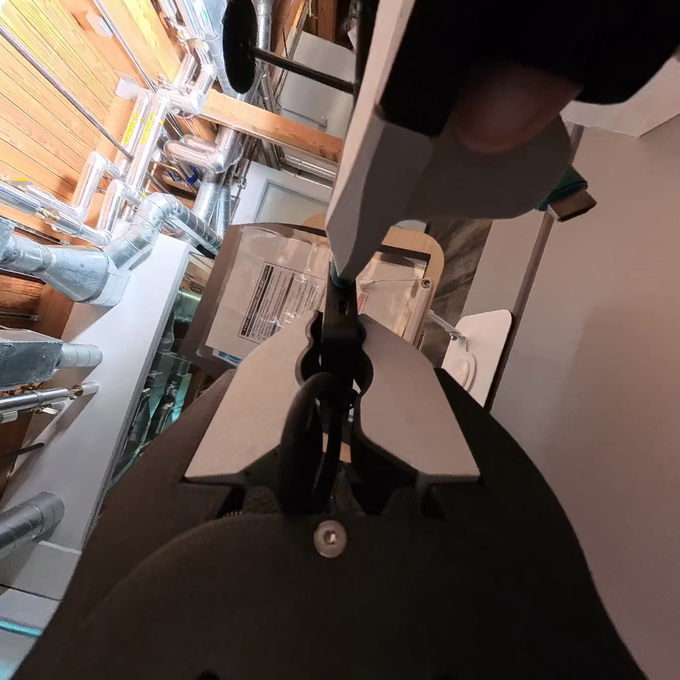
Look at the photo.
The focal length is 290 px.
Operator: please estimate depth for the surface at [33, 420]
Measure in m.
Robot: Around 2.54 m.
Operator: Estimate, in the real 3D scene, the distance from the surface at [245, 196] to the surface at [33, 420]. Measure in m.
Robot: Around 3.37 m.
Operator: distance camera the surface at [194, 142]
Measure in m.
Robot: Around 2.99 m.
